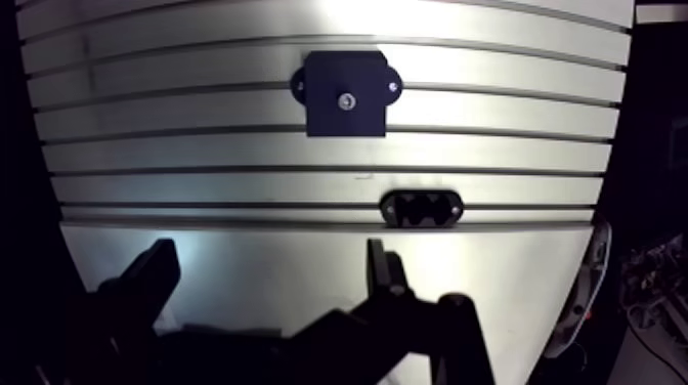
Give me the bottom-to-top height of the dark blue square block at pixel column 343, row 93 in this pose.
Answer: roughly 7.6 centimeters
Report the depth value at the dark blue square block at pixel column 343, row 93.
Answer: roughly 34.3 centimeters
